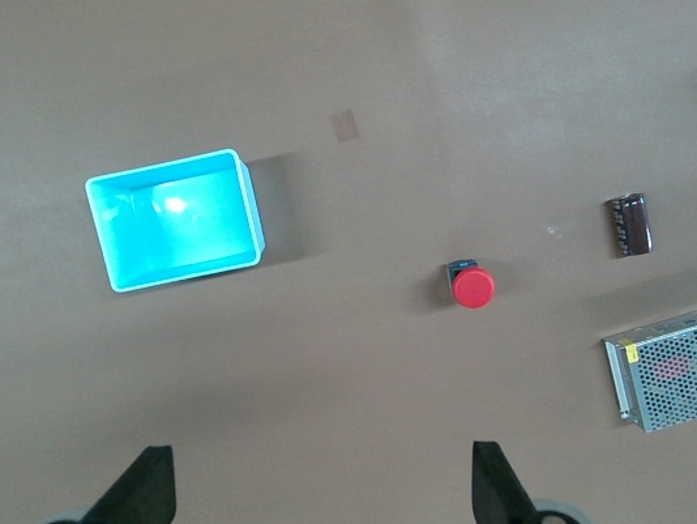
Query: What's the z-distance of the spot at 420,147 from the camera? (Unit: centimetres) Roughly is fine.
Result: 53 centimetres.
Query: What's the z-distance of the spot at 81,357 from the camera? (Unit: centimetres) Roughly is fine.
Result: 56 centimetres.
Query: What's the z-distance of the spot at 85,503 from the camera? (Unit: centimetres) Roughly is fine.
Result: 58 centimetres.
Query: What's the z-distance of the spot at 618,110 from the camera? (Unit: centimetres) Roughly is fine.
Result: 52 centimetres.
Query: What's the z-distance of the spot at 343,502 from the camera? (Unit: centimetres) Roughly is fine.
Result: 58 centimetres.
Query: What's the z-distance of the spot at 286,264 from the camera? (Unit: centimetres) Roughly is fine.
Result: 55 centimetres.
